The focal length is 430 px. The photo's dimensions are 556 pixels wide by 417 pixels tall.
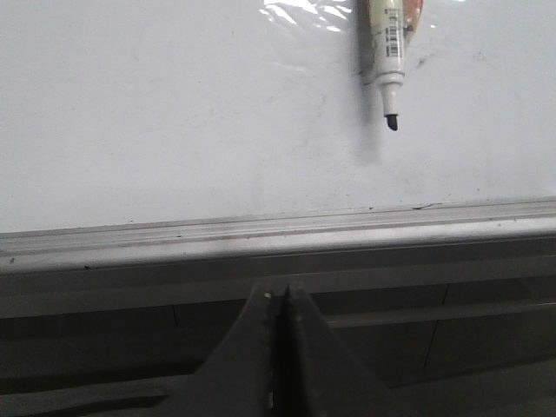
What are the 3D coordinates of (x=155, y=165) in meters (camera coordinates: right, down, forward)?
(-0.061, -0.013, 0.212)

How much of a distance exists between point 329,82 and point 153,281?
13.1cm

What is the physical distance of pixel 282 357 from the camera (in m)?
0.099

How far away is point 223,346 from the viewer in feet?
0.261

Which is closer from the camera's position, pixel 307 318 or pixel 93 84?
pixel 307 318

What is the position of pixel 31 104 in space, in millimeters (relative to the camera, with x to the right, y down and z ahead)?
(-120, -42, 211)

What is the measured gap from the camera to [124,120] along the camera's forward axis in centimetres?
21.2

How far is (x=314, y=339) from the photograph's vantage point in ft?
0.274

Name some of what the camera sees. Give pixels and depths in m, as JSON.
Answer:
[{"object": "board", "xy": [175, 112], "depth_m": 0.214}, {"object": "uncapped marker", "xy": [388, 61], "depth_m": 0.213}]

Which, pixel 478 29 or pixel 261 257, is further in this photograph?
pixel 478 29

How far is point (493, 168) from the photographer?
22.3cm

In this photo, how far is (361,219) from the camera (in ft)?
0.708

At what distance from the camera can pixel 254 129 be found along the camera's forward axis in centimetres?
21.7

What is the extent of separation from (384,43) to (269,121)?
69 millimetres

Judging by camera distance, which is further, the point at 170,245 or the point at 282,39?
the point at 282,39

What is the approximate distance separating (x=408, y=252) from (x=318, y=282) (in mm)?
46

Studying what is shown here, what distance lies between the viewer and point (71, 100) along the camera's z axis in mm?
212
